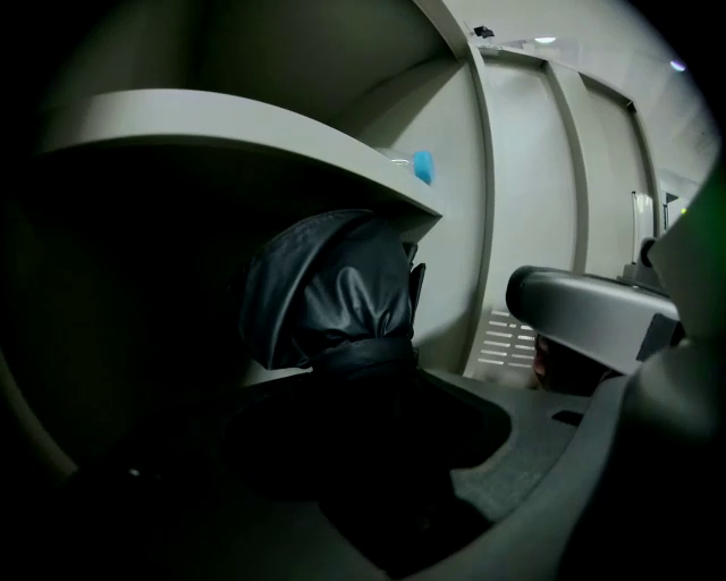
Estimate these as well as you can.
Straight-line distance, the surface at (318,303) to the black folded umbrella at (330,296) (mm)? Digits only.
8
Is distance camera to the black folded umbrella at (330,296) smaller than 200 mm? (yes/no)
yes
i need the depth for the surface at (318,303)
Measure in mm. Digits only.
92
please estimate depth for the surface at (471,347)
Measure in mm. Digits only.
146
What is the true 3D distance from the surface at (454,270) to the surface at (480,259) (mm)? Digits only.
29
Does the surface at (421,212) or the surface at (411,159) sit farther from the camera?
surface at (421,212)
Between the surface at (471,347) and the surface at (473,211), how far is it (mm)? Digits only.
134
